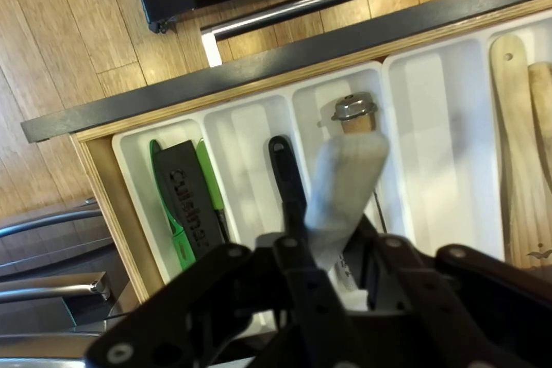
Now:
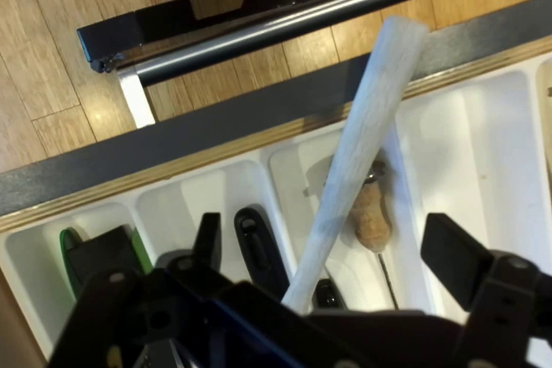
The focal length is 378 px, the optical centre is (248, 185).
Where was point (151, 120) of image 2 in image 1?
[220, 62]
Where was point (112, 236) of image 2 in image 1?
[183, 146]
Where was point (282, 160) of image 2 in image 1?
[303, 97]
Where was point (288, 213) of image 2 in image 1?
[305, 138]
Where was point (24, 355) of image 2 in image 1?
[128, 215]
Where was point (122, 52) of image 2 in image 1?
[176, 16]
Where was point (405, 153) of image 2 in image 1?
[388, 95]
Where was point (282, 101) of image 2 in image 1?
[299, 52]
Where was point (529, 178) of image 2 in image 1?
[482, 120]
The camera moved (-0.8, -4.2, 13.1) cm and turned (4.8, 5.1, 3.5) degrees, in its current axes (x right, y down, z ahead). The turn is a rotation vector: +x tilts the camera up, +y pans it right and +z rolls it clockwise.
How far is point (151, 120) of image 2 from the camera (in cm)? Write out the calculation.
Match in image 1: (220, 62)
Lens distortion: small
With the camera's turn undone = (220, 62) rotated by (-4.8, -5.1, -3.5) degrees = (180, 98)
Shift in x = 180 − 151 = 29 px
Pixels from centre = 180 − 248 = -68 px
Depth = (focal length × move right − pixels from centre × move ahead) / shift = (378 × (-0.8) − (-68) × 13.1) / 29 = (-302.4 − (-890.8)) / 29 = 588.4 / 29 = 20.3 cm
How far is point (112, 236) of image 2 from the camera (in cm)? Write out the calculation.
Match in image 1: (183, 146)
Lens distortion: small
With the camera's turn undone = (183, 146) rotated by (-4.8, -5.1, -3.5) degrees = (147, 182)
Shift in y = 182 − 236 = -54 px
Pixels from centre = 182 − 185 = -3 px
Depth = (focal length × move down − pixels from centre × move ahead) / shift = (378 × (-4.2) − (-3) × 13.1) / (-54) = (-1587.6 − (-39.3)) / (-54) = -1548.3 / (-54) = 28.7 cm
